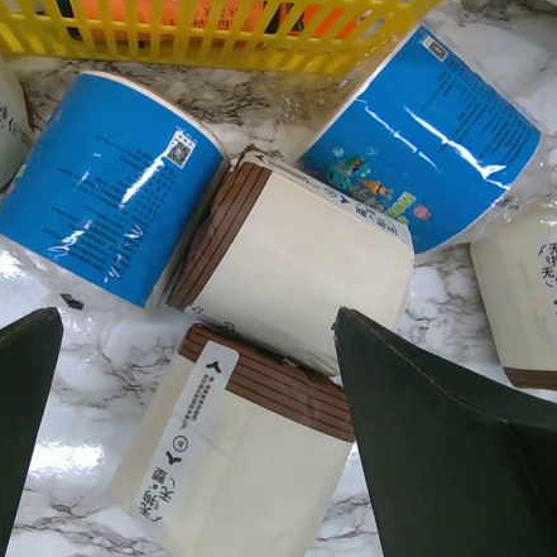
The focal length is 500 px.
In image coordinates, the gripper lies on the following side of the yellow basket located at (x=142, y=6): right.
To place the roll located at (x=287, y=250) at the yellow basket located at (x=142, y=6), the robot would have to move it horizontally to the left in the image.
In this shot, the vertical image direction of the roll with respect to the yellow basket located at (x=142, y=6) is down.
